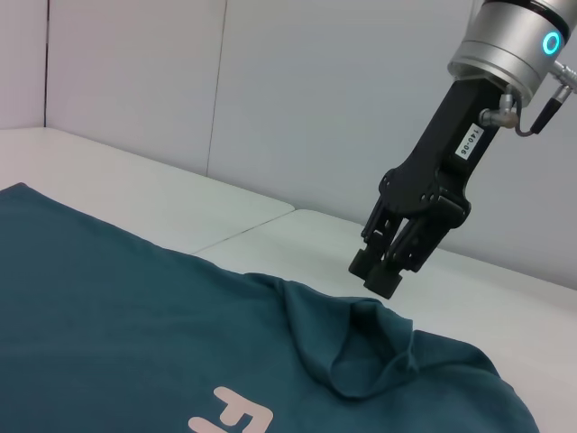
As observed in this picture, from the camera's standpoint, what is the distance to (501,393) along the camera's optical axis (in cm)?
44.2

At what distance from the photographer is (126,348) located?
0.436 meters

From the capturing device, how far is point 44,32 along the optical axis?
3.459 ft

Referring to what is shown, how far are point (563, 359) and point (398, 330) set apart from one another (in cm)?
18.5

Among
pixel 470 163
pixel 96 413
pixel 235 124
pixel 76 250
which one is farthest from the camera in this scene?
pixel 235 124

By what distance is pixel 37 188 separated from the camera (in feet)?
2.501

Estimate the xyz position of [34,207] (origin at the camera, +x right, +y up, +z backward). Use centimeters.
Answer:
(-30.5, 1.5, -68.2)

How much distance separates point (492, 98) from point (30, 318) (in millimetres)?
407

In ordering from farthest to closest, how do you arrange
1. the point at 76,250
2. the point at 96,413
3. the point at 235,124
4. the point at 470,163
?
the point at 235,124 > the point at 76,250 > the point at 470,163 > the point at 96,413

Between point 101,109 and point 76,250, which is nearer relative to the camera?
point 76,250

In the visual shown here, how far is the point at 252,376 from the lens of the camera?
427 mm

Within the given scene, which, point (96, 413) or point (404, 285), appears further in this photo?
point (404, 285)

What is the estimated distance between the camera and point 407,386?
1.453 feet

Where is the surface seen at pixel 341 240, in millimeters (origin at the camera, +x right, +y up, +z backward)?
(83, -29, -777)

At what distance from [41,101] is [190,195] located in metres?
0.448

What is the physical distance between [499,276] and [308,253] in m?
0.262

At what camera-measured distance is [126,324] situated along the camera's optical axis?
469 millimetres

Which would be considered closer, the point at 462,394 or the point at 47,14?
the point at 462,394

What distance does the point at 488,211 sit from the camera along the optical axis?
79.4 centimetres

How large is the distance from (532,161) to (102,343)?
1.982 ft

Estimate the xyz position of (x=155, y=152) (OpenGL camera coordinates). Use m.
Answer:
(-0.236, 0.125, -1.023)

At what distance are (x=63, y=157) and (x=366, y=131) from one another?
50.5 centimetres

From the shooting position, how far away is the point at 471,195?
0.800 m
